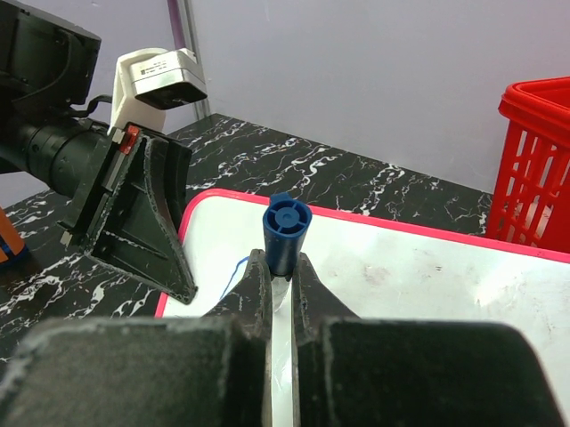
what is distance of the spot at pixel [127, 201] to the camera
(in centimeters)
25.0 cm
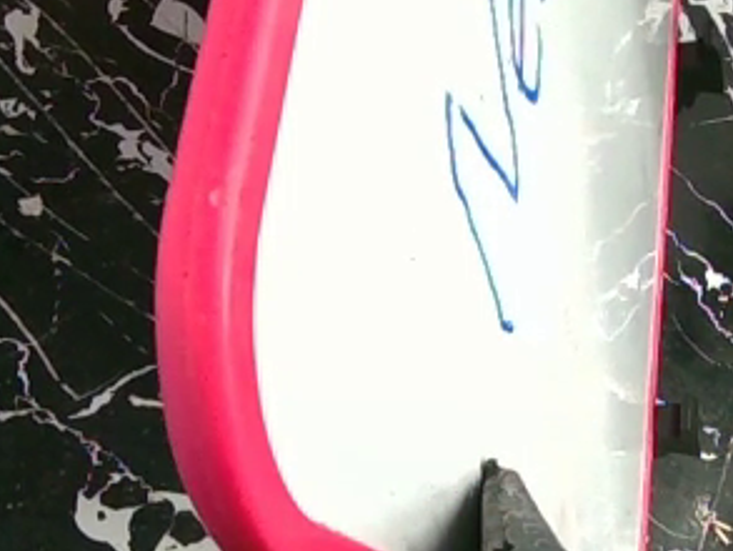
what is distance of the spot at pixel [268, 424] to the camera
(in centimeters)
7.7 cm
